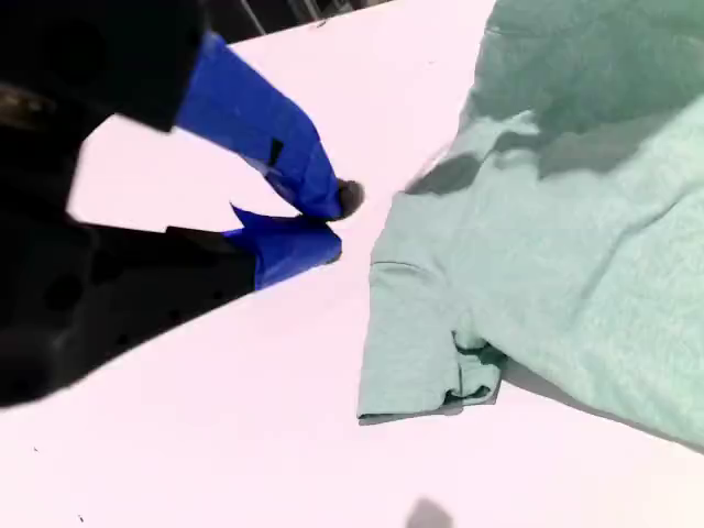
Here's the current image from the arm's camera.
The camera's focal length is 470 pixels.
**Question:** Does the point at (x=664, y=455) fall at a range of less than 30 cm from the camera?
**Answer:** yes

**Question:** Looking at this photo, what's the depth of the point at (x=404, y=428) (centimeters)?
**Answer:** ~18.8 cm

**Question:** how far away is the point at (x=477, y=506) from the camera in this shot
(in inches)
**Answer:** ~6.4 in

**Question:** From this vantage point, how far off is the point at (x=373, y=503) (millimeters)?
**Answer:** ~180 mm

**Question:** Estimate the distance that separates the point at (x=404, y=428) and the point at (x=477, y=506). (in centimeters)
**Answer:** ~3.9 cm

